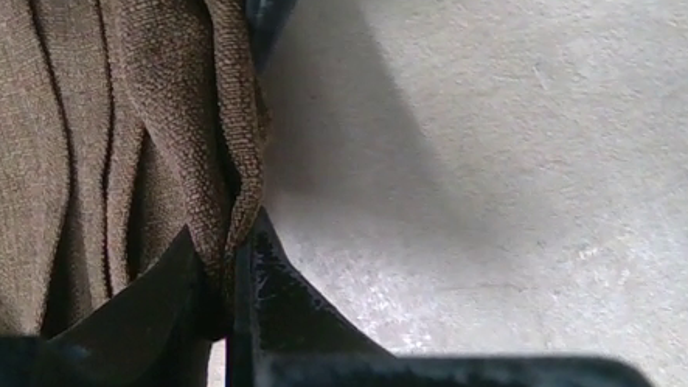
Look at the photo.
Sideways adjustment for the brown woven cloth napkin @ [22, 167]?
Left 5.6 cm

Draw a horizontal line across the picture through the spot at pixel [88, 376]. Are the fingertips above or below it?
Above

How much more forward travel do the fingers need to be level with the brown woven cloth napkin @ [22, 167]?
2.6 cm

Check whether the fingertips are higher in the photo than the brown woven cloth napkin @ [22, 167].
No

